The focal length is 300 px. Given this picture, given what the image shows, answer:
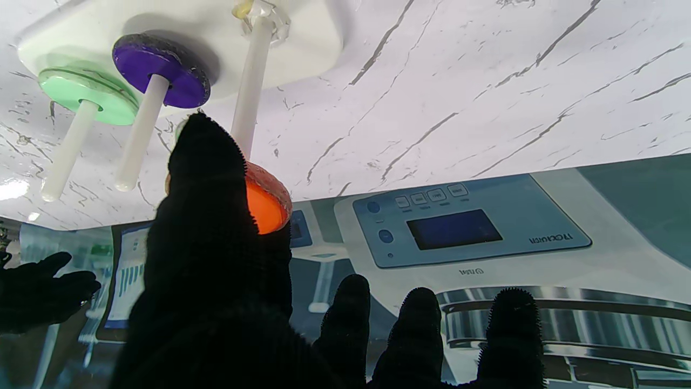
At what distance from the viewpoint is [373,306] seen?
48.9cm

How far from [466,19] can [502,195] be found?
40.8 centimetres

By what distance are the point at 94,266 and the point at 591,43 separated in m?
1.156

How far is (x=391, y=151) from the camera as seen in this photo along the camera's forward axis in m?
0.279

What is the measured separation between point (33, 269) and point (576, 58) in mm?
508

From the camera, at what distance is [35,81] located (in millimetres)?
226

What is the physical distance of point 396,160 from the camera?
29.2 cm

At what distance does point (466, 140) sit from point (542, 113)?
5.6 centimetres

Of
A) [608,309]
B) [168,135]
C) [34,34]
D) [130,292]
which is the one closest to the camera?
[34,34]

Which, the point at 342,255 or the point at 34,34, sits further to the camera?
the point at 342,255

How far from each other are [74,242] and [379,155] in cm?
98.7

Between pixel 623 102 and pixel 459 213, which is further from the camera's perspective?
pixel 459 213

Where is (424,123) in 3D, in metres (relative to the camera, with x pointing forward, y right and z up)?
(0.238, 0.073, 0.065)

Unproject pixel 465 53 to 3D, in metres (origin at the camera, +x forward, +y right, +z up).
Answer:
(0.175, 0.078, 0.090)

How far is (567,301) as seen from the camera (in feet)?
1.300

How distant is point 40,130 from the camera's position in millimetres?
292

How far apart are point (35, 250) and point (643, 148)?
4.089 feet

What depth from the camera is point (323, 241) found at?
0.588m

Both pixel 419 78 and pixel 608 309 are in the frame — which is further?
pixel 608 309

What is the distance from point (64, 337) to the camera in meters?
0.800

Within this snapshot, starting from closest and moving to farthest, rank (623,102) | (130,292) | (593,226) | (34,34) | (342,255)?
(34,34) < (623,102) < (593,226) < (342,255) < (130,292)

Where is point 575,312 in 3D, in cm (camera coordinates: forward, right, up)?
(38.8, 32.0, -14.4)

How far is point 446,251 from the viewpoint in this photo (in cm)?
49.0
